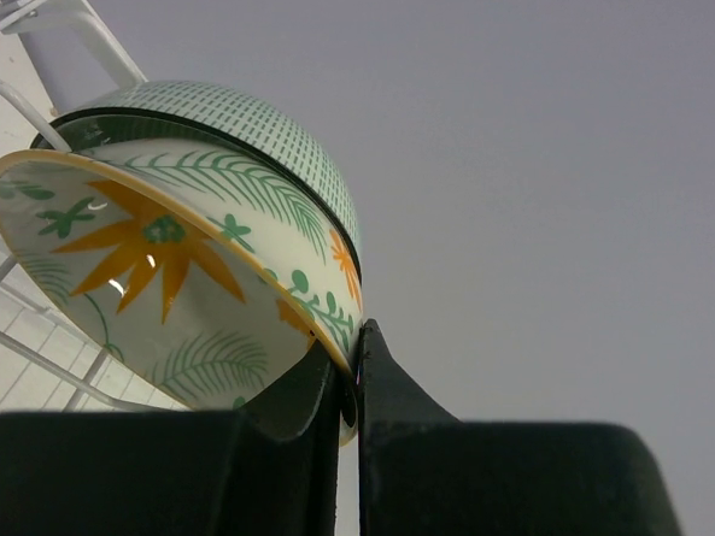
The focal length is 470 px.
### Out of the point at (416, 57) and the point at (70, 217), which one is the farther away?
The point at (416, 57)

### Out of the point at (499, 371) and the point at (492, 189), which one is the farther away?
The point at (499, 371)

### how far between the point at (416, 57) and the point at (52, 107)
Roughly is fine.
Around 305 mm

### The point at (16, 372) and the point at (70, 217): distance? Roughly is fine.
Around 291 mm

